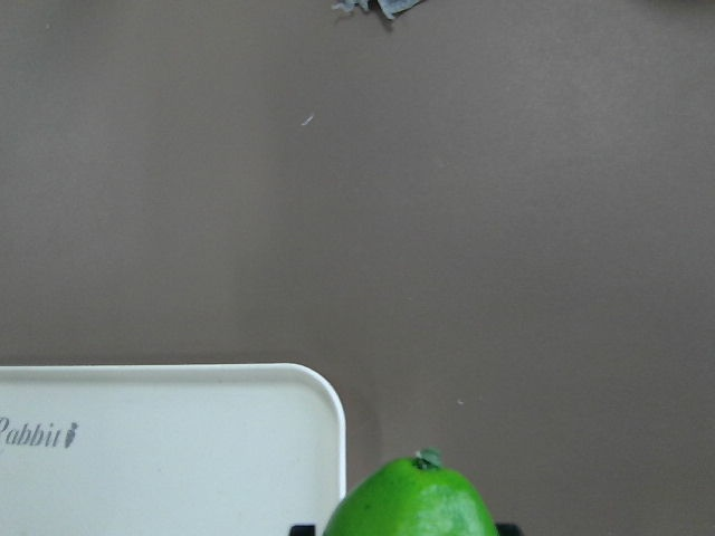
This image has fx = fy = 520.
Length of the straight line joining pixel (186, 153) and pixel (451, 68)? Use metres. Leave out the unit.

0.188

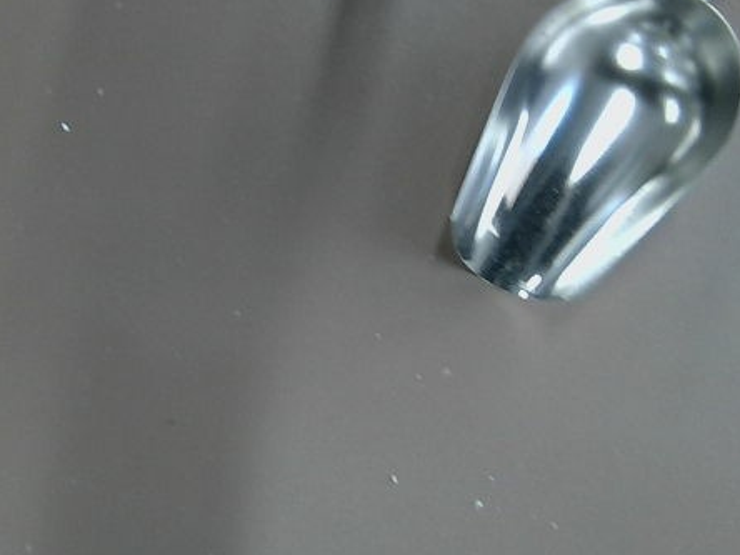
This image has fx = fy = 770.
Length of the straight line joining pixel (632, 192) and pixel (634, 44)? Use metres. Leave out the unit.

0.065

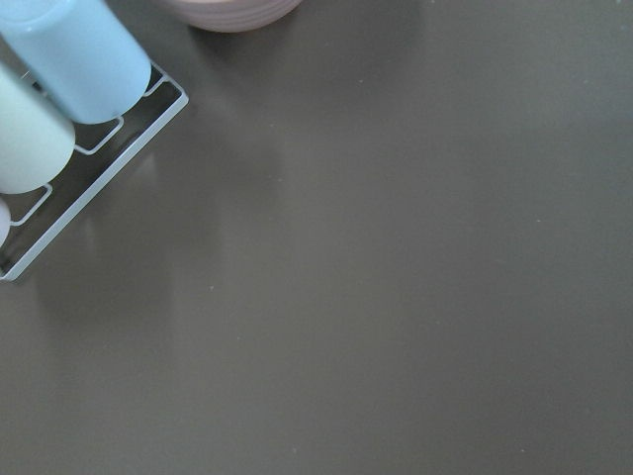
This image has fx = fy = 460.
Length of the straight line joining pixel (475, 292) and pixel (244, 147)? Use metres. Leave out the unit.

0.238

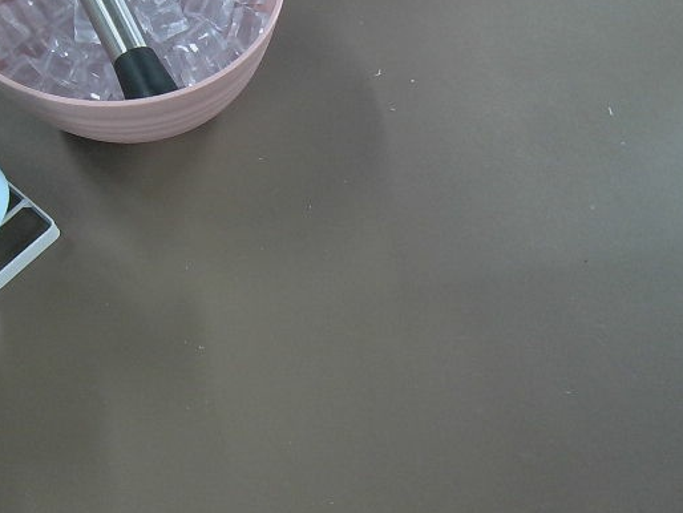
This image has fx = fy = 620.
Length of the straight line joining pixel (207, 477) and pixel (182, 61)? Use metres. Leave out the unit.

0.243

